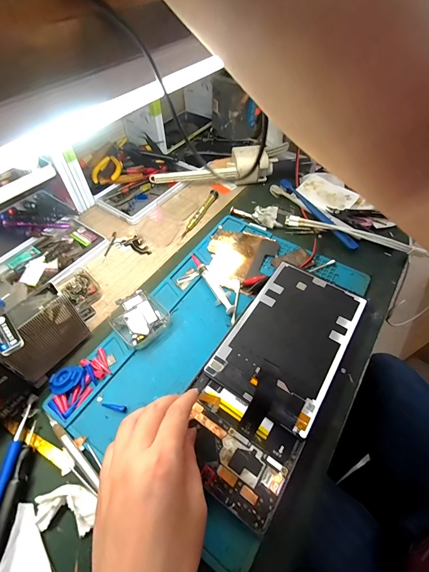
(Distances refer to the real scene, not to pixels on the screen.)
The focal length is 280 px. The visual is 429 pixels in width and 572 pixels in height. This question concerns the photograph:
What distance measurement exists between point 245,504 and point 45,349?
0.253 meters

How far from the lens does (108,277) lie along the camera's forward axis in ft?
1.368

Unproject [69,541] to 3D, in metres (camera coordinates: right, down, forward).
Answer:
(-0.125, 0.219, 0.241)

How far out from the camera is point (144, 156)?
0.547 m

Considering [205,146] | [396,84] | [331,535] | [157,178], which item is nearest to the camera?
[396,84]

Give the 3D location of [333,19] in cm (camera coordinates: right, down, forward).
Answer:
(6.2, -13.9, 14.6)

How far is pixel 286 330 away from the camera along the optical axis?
0.349 m

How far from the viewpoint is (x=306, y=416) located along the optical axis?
0.938 ft

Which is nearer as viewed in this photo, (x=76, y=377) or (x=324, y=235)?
(x=76, y=377)

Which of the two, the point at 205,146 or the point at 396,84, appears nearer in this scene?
the point at 396,84

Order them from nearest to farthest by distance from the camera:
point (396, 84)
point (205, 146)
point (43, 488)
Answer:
point (396, 84), point (43, 488), point (205, 146)

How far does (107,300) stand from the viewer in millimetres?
395

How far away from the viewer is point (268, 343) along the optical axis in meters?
0.338

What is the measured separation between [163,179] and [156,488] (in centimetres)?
48.8

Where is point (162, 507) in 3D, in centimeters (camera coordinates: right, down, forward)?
(-3.2, 13.7, 17.4)

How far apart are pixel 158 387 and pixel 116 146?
0.470m

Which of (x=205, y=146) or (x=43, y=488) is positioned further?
(x=205, y=146)

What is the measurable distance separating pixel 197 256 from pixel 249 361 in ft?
0.605

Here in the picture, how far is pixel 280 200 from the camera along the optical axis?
1.720 feet

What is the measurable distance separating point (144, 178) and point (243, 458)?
19.27 inches

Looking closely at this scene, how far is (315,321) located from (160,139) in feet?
1.533

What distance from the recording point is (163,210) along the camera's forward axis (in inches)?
19.61

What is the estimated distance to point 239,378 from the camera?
31.1 cm
